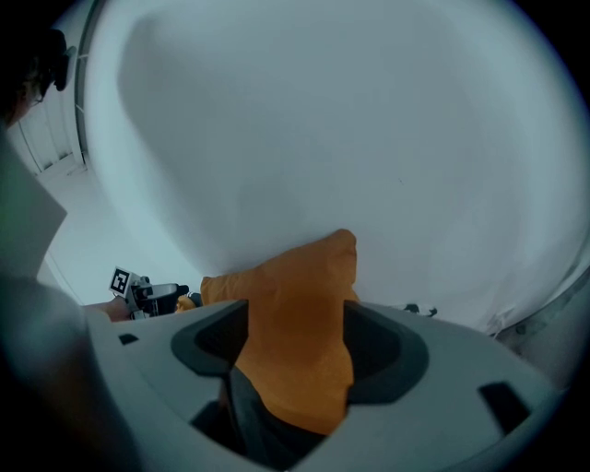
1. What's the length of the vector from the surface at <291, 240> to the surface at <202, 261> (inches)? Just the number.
12.2
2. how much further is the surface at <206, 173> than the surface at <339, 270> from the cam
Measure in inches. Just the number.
1.1
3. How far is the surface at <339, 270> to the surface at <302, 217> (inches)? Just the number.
3.0
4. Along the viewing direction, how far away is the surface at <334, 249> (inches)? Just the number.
6.0
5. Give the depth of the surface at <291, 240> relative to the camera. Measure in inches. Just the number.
7.6
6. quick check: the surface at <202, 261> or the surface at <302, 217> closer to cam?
surface at <302, 217>
